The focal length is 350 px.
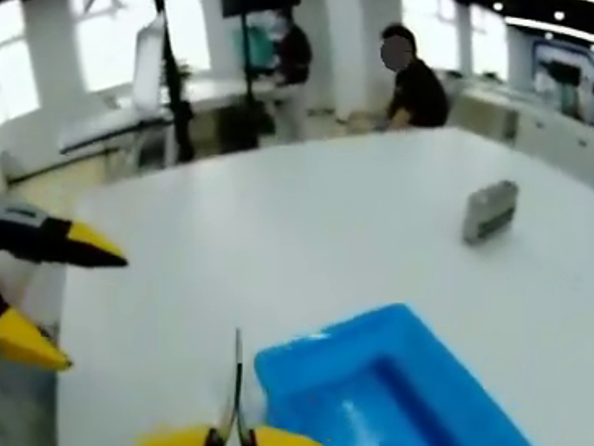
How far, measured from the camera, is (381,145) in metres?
0.845

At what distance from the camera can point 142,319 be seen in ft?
1.002

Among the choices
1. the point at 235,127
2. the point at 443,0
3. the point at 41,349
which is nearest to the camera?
the point at 41,349

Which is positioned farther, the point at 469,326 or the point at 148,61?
the point at 148,61

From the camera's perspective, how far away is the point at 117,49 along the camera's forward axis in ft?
11.064

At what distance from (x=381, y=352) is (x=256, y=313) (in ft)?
0.411

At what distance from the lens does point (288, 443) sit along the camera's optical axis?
87 millimetres

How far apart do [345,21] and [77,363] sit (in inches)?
165.27

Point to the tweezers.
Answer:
(238, 384)

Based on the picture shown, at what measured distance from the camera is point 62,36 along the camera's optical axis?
299.0 cm

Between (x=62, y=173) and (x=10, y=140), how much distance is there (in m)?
0.905

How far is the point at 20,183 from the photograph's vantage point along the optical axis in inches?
132.64

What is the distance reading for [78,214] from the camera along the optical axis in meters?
0.541

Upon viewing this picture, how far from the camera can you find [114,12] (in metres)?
3.158

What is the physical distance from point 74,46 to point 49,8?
0.653m

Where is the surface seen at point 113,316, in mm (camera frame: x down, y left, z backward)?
(95, 186, -307)

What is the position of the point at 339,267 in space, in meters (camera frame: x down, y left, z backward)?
(0.049, -0.048, -0.386)

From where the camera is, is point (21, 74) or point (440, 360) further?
point (21, 74)
